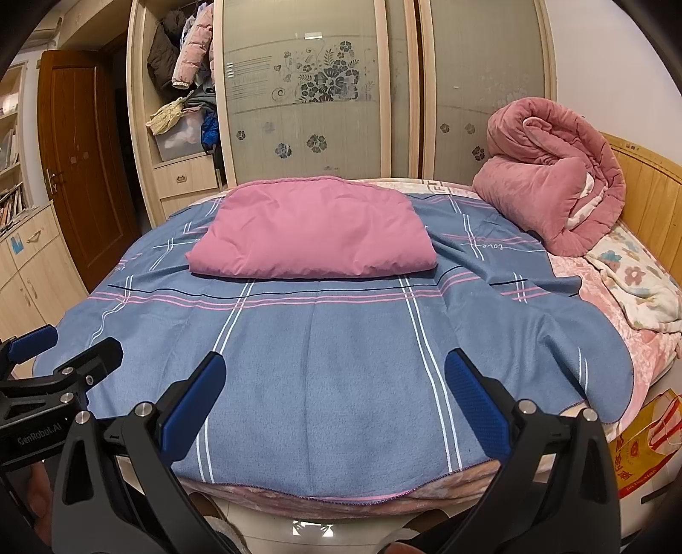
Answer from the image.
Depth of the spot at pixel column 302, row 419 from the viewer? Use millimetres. 291 millimetres
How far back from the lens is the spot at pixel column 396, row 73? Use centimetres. 93.6 centimetres
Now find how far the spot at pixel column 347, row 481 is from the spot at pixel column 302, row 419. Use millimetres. 98 millimetres
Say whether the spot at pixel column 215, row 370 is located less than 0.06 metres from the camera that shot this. no
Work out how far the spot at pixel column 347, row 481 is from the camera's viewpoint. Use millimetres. 237 millimetres
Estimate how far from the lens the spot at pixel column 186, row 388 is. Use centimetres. 7.2 centimetres
